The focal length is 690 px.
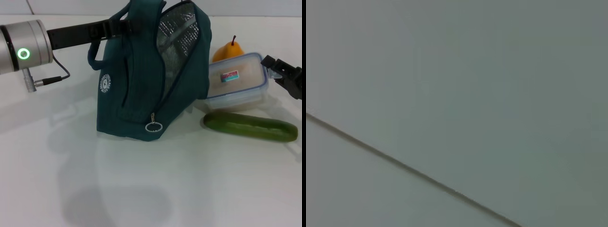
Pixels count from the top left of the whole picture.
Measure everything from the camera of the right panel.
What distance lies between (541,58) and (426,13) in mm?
64

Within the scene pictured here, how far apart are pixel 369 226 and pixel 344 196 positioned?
26 millimetres

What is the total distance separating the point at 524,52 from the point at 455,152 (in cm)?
7.7

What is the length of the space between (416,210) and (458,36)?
123mm

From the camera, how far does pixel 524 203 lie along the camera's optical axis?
41.5cm

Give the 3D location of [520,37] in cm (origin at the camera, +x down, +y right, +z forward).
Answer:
(-4.0, 3.3, 36.4)

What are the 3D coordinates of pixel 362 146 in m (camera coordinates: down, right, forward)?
(0.020, -0.056, 0.421)

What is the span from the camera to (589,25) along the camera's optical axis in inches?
13.84

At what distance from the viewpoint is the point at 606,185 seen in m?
0.396

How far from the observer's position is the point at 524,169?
403mm

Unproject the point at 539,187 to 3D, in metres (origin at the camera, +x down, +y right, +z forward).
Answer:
(0.044, 0.049, 0.407)

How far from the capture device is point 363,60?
39.2 cm

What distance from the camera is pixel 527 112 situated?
0.384m

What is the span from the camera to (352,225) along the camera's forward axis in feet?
1.485

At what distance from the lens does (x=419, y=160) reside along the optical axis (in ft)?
1.366

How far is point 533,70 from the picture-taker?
371 mm

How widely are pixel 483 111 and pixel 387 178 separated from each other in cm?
8.0

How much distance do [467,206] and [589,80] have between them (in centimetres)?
11.6
